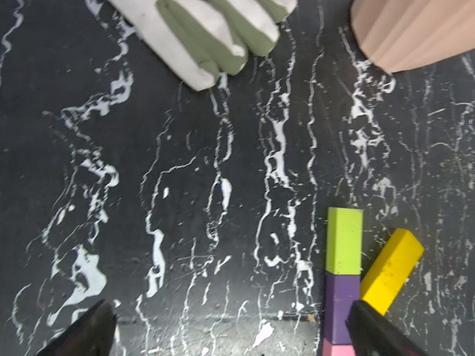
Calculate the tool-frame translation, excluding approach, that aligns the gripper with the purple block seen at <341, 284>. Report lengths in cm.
10.2 centimetres right, 10.2 centimetres down

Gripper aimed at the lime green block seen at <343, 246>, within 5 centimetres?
no

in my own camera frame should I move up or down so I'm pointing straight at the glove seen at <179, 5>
up

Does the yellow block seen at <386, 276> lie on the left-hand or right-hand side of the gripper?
right

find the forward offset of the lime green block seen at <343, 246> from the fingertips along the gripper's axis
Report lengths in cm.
about 11.9 centimetres

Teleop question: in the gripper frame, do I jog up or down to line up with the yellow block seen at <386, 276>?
down

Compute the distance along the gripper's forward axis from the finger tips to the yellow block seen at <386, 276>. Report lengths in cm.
about 11.4 centimetres

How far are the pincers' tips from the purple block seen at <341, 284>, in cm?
about 17.6 centimetres

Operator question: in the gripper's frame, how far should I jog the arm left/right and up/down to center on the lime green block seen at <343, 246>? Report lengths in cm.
10.6 centimetres right, 7.4 centimetres down

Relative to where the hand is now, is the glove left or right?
left

